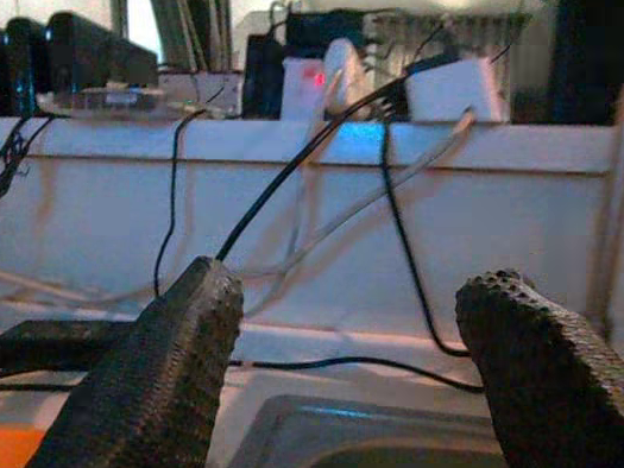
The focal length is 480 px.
- How far away from the viewer does the spot at (187, 381) sit? [mm] Tell me briefly.
- Roughly 67 millimeters.
- Find the distance between the spot at (264, 113) and the camera. [mm] Tell me briefly.
- About 484 millimeters from the camera.
- Taking depth into account, what's the distance between the spot at (35, 240) and the spot at (569, 355)? [mm] Tell me briefly.
- ~522 millimeters
- Is the spot at (569, 355) located more distant from the camera compared to the spot at (407, 183)?
- Nope.
- Could you tell me how far apart the spot at (61, 64) and the spot at (101, 49) really are? [mm] Tell me briefly.
- Straight line: 57 millimeters.
- From this vantage point, how far off is the spot at (101, 49)? [mm] Tell me briefly.
- The camera is 540 millimeters from the spot at (101, 49).
